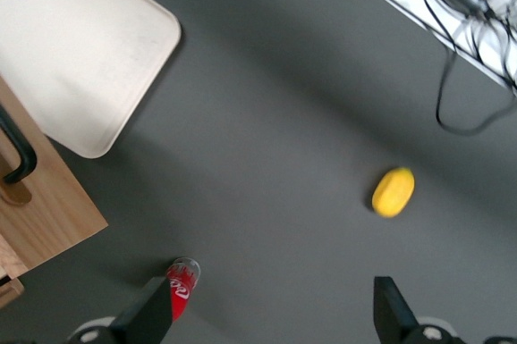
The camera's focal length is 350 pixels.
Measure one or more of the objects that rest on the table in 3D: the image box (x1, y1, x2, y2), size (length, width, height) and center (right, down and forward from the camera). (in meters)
- yellow lemon: [372, 168, 415, 218], [0.084, 0.051, 0.049], [0.221, 0.031, 0.563] m

